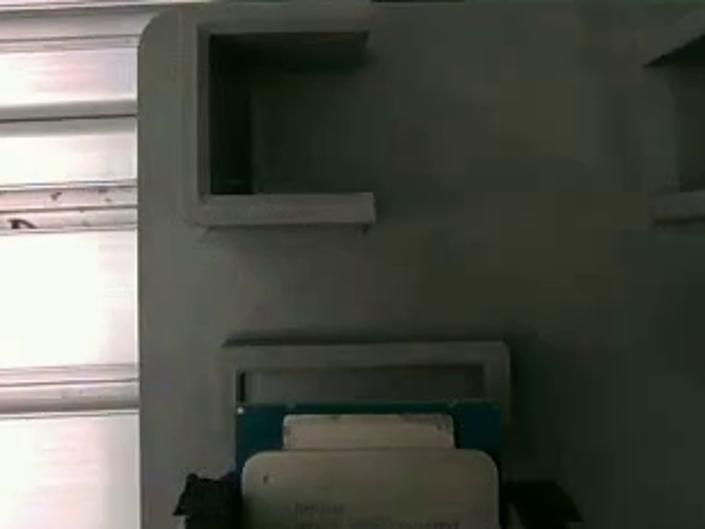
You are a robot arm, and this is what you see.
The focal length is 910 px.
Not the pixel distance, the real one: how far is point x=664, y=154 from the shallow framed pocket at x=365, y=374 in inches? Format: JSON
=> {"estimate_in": 3.1}
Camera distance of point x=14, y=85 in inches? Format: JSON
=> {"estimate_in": 7.6}
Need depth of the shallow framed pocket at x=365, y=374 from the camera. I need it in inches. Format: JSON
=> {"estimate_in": 7.2}
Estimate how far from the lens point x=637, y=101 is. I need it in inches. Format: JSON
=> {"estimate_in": 7.6}
